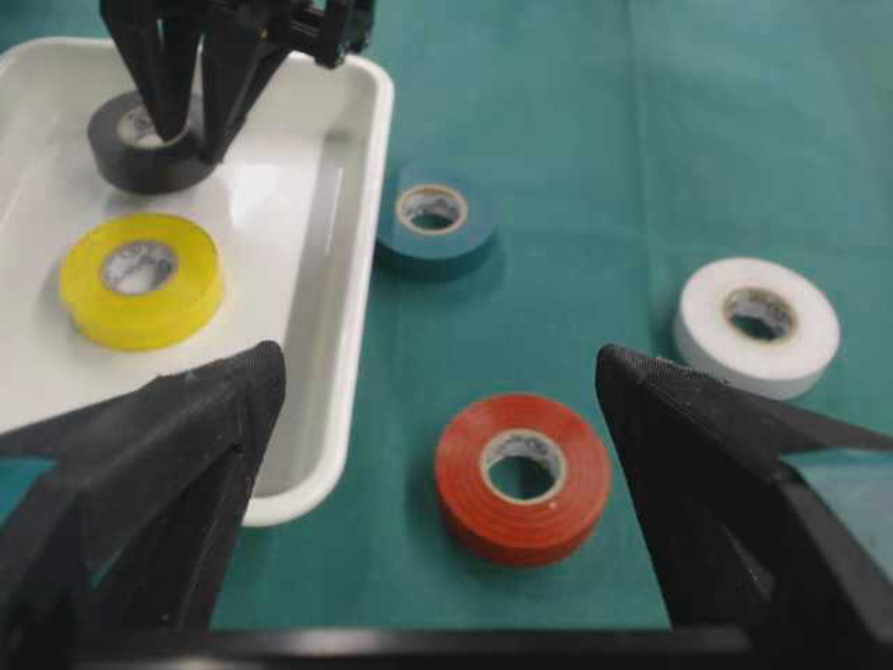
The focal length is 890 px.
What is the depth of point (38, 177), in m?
0.495
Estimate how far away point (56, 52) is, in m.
0.498
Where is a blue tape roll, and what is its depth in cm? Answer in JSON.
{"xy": [416, 251], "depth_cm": 44.9}
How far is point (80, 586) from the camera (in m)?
0.093
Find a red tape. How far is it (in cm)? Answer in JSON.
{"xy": [509, 531], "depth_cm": 35.5}
